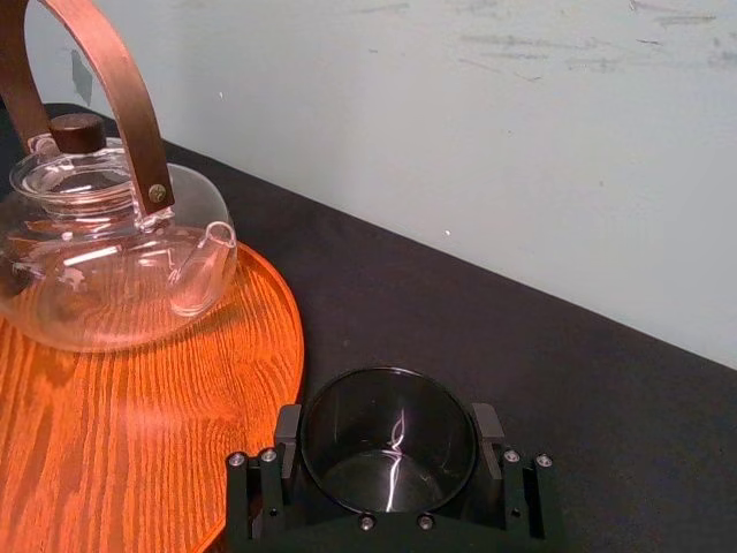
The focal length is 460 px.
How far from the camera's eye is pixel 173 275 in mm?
257

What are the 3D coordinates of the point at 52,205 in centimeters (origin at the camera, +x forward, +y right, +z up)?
(24.3, -17.2, 4.2)

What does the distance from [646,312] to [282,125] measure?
1.197 feet

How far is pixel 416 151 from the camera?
0.38 m

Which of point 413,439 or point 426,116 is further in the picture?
point 426,116

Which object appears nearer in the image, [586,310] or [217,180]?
[586,310]

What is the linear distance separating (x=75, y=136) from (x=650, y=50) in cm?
32.4

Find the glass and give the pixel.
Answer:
(390,461)

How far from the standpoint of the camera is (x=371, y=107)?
384mm

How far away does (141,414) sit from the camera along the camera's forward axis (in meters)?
0.24

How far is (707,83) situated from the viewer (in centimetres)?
24.6

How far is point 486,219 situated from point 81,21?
28.3cm

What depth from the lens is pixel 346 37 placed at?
1.211ft

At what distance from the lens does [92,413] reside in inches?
9.50

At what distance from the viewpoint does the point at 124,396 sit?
25.1 cm

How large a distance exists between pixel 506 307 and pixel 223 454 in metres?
0.21

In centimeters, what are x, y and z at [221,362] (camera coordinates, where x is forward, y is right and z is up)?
(27.5, -9.1, -4.8)

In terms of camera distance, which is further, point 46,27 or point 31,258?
point 46,27
